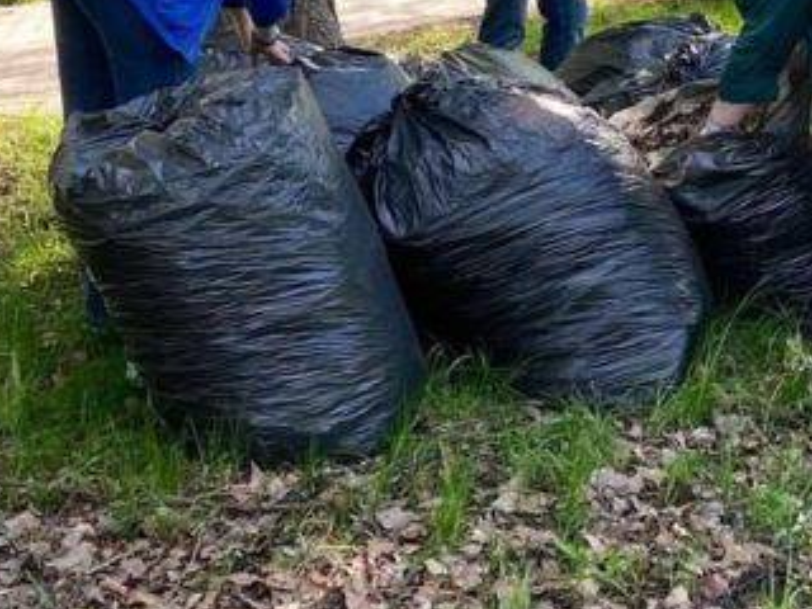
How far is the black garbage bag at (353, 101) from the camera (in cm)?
456.2
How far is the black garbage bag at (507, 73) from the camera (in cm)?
438.3
